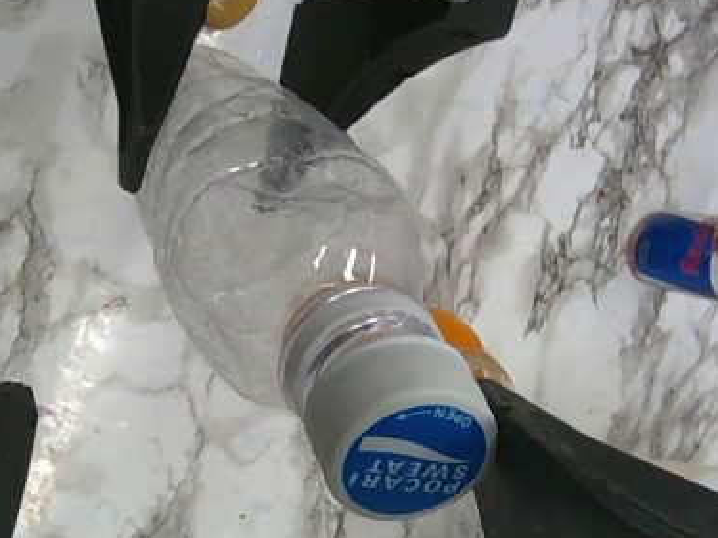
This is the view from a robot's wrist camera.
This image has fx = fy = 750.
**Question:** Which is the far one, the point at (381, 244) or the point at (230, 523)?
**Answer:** point at (230, 523)

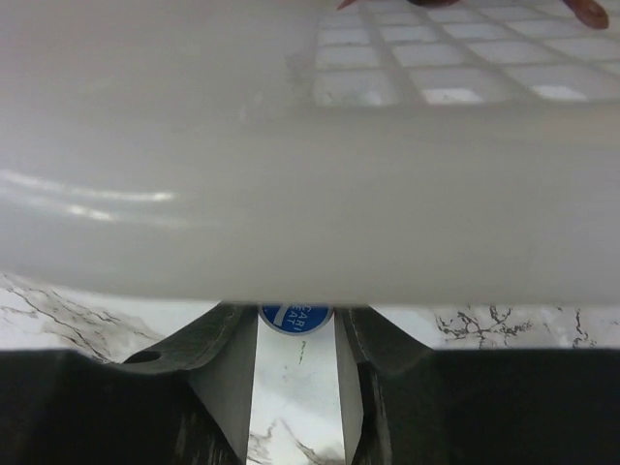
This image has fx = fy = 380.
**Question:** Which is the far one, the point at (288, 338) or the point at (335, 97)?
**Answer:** point at (288, 338)

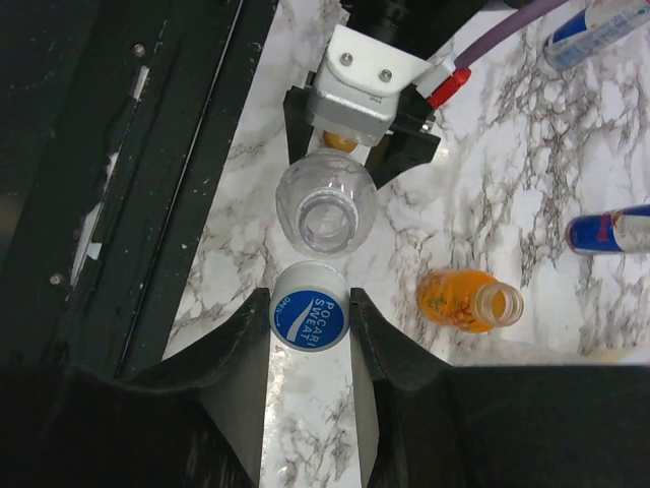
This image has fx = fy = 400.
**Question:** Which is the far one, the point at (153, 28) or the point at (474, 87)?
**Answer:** point at (474, 87)

